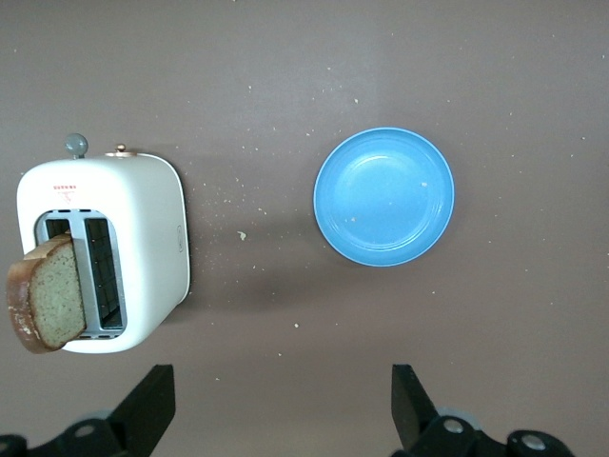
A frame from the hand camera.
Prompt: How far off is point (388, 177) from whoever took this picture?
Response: Around 53.1 cm

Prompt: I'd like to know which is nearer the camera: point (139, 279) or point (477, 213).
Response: Point (139, 279)

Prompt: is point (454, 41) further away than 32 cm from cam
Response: Yep

